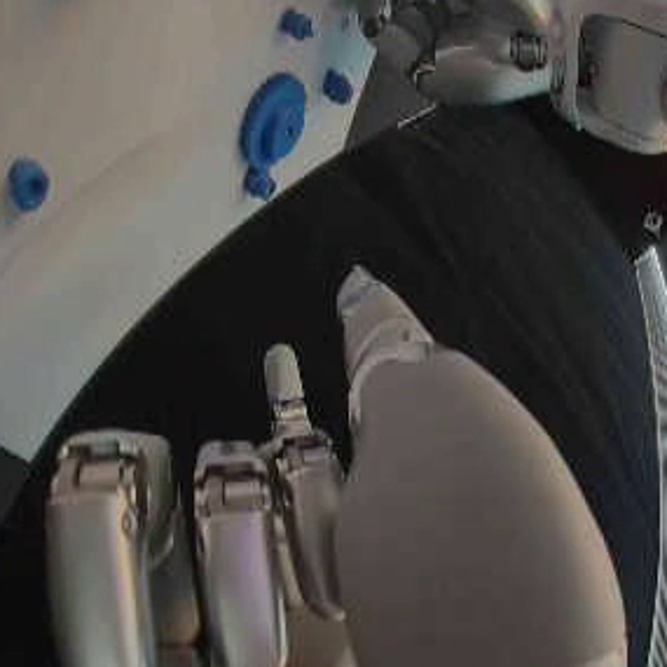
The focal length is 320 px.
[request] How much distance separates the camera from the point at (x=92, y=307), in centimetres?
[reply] It's 16.4 centimetres away.
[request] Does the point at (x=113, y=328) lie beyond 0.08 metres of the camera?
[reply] yes
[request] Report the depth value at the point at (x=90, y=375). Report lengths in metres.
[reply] I'd say 0.186 metres.
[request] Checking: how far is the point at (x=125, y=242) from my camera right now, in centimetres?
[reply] Somewhere near 16.6 centimetres.
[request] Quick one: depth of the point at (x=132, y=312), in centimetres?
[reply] About 20.4 centimetres.
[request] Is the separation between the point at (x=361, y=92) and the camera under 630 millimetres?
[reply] yes
